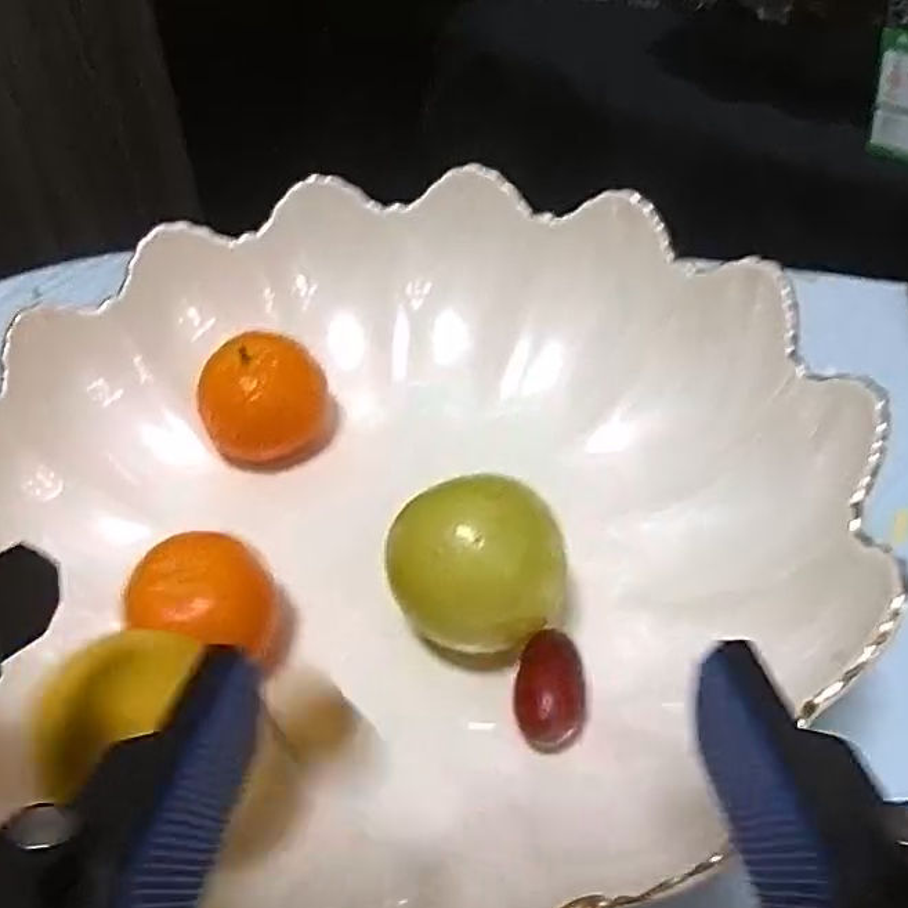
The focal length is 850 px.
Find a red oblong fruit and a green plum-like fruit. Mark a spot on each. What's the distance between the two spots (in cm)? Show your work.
Red oblong fruit: at (550, 675), depth ~ 21.4 cm
Green plum-like fruit: at (474, 550), depth ~ 21.3 cm
Gap across the image ~ 3.8 cm
Depth gap = 21.4 - 21.3 = 0.1 cm
Distance = sqrt(gap across the image**2 + depth gap**2) = sqrt(3.8**2 + 0.1**2) = 3.8 cm
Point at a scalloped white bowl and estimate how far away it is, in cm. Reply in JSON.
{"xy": [597, 369], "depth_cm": 29.6}
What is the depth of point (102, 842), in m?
0.07
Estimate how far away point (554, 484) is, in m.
0.29
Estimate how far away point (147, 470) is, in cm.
29.3
